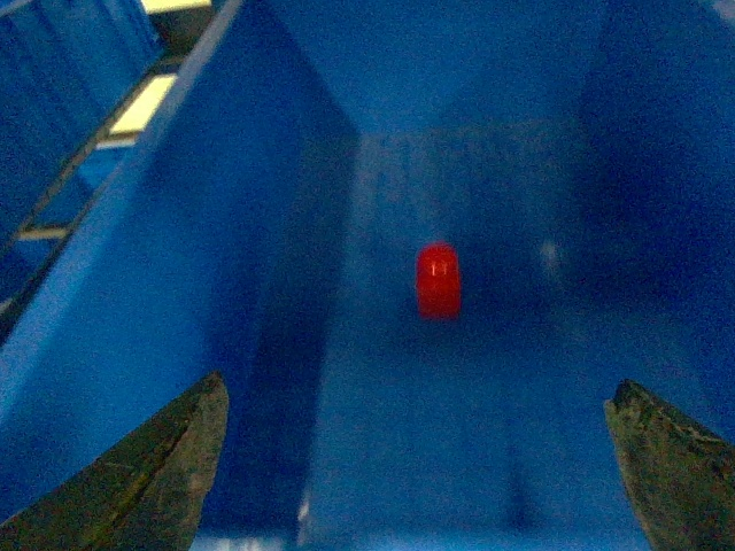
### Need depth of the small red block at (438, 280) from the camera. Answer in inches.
Approximately 12.3in.

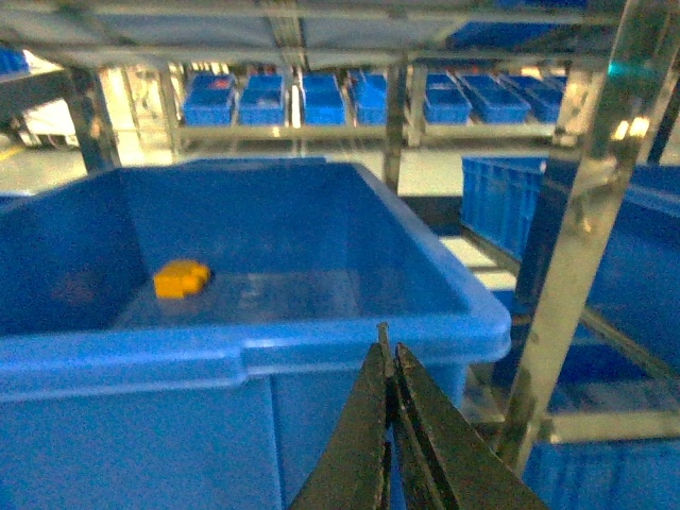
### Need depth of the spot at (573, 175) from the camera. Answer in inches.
Approximately 11.0in.

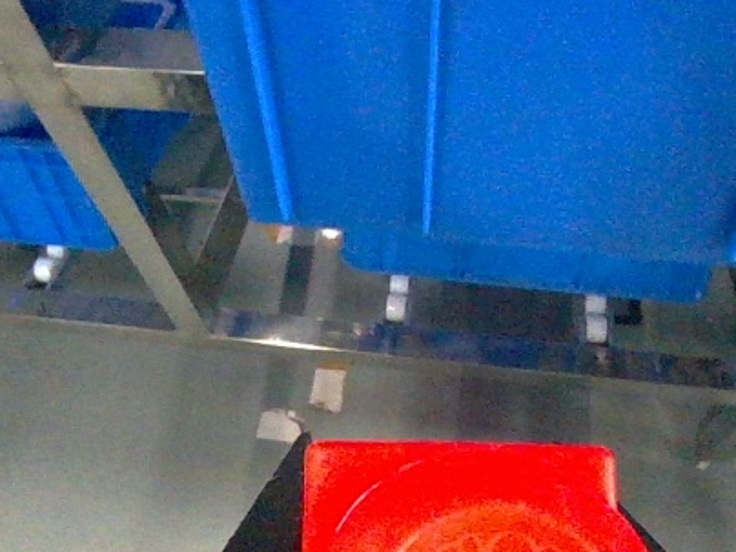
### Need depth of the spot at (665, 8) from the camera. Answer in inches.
Approximately 9.1in.

